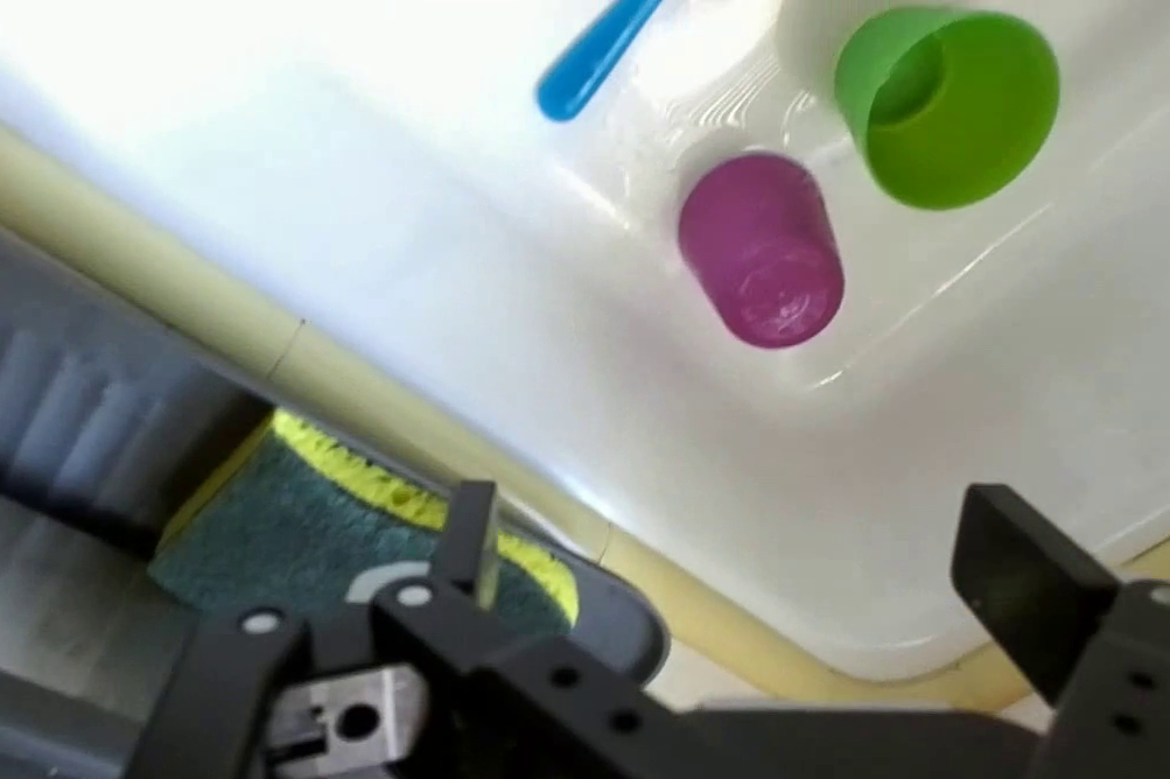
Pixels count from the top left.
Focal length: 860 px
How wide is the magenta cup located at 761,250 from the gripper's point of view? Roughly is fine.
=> 65 millimetres
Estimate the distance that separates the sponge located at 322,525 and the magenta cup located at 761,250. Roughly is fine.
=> 229 millimetres
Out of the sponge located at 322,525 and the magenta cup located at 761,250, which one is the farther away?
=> the magenta cup
